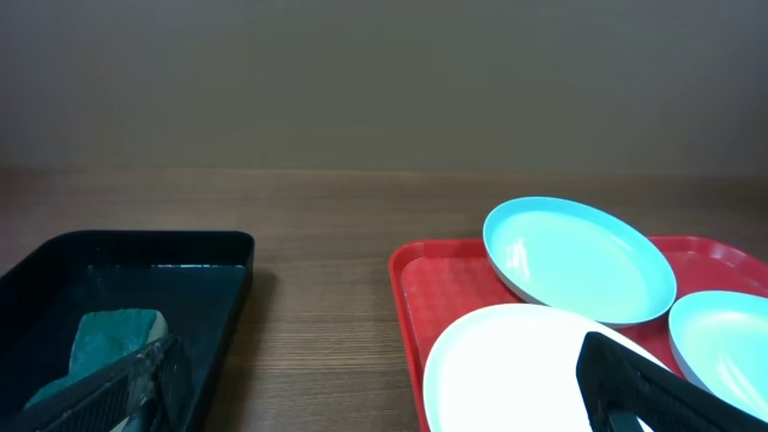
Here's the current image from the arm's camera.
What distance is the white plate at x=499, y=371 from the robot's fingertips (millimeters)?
233
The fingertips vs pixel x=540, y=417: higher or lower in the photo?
higher
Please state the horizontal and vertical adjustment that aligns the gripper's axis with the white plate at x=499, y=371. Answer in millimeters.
88 right; 162 down
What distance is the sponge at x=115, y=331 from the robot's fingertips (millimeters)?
264
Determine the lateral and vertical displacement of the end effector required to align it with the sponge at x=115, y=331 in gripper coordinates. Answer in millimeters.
190 left; 120 down
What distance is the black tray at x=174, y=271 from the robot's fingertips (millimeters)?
345
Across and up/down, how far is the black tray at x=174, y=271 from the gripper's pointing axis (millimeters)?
203 left; 139 down
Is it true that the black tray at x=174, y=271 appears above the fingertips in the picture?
yes
